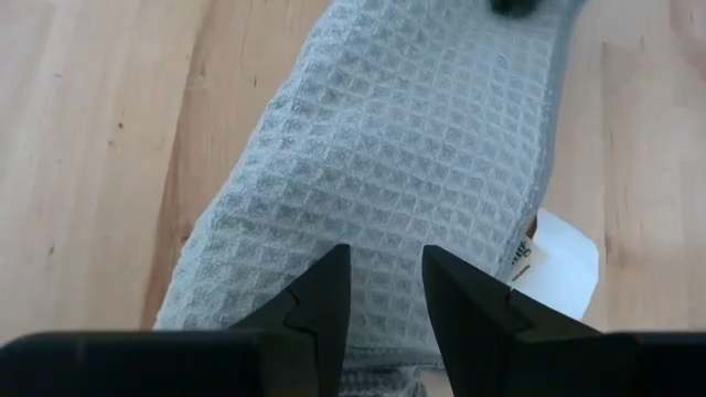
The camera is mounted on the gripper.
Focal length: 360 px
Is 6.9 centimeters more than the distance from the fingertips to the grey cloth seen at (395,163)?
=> Yep
